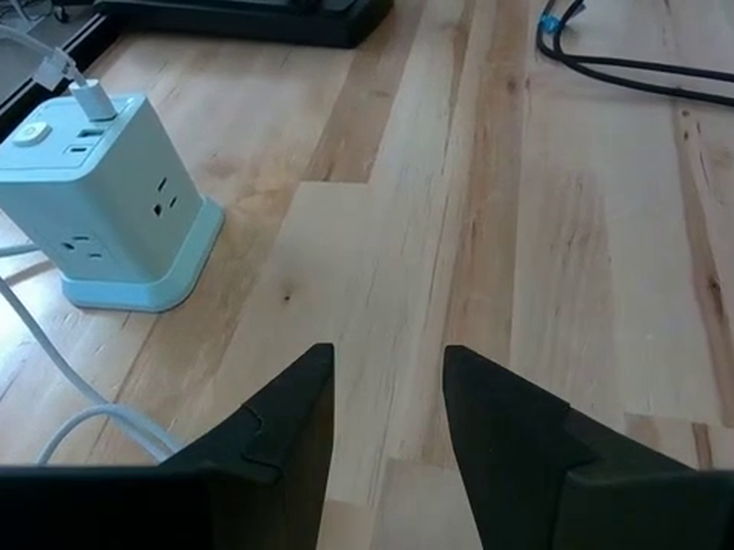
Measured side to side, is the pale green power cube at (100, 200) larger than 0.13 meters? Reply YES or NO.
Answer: NO
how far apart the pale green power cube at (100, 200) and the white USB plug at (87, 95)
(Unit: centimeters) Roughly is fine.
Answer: 5 centimeters
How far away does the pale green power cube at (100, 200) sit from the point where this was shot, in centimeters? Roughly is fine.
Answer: 22 centimeters
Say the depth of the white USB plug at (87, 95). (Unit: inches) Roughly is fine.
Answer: 9 inches
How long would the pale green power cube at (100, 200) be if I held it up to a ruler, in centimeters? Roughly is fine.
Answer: 12 centimeters
